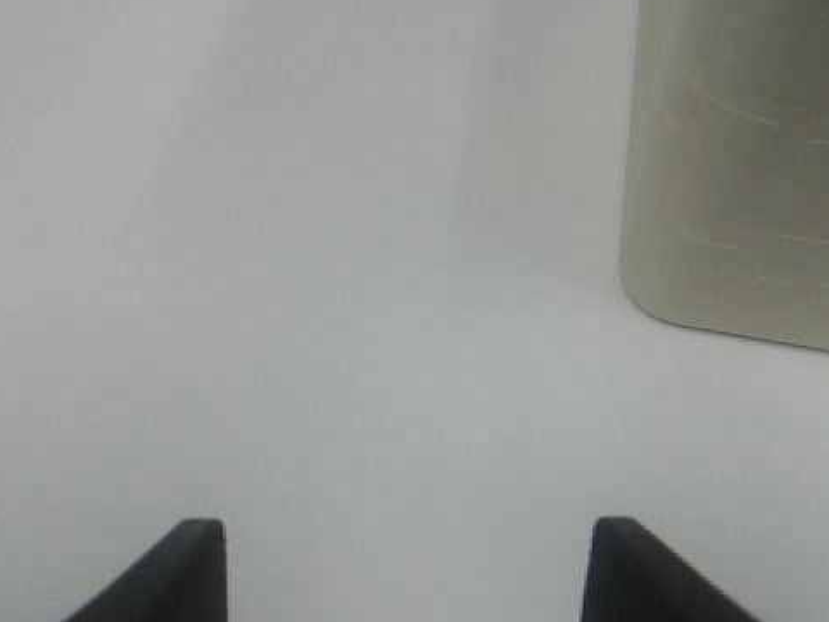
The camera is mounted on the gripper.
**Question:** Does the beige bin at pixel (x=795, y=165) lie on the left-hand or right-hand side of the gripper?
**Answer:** The beige bin at pixel (x=795, y=165)? right.

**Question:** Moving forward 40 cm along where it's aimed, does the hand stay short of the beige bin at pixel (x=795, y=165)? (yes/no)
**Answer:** no

